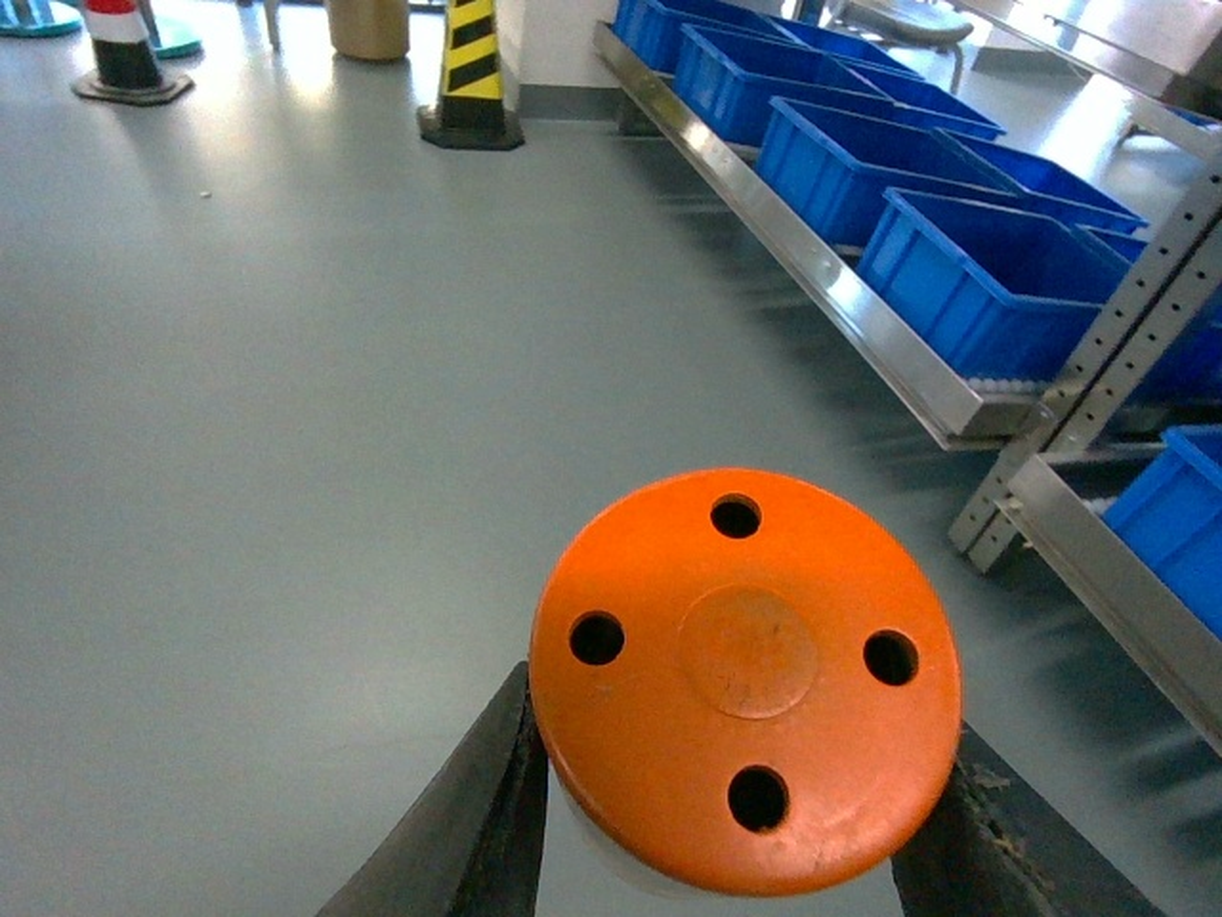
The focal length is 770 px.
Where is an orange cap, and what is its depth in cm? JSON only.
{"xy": [745, 663], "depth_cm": 7.1}
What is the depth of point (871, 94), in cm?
206.4
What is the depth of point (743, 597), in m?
0.074
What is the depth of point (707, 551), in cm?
7.7
